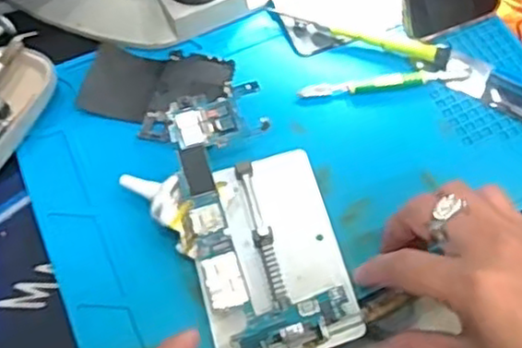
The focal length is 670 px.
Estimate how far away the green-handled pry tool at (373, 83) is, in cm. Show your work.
Edge pixels: (297, 95), (465, 72)
Physical size across the line of sight: about 11.7 cm
Size in pixels = sqrt((465 - 297)^2 + (95 - 72)^2) = 170 px
Distance = focal length * physical size / size in pixels = 670 * 11.7 / 170 = 46.1 cm
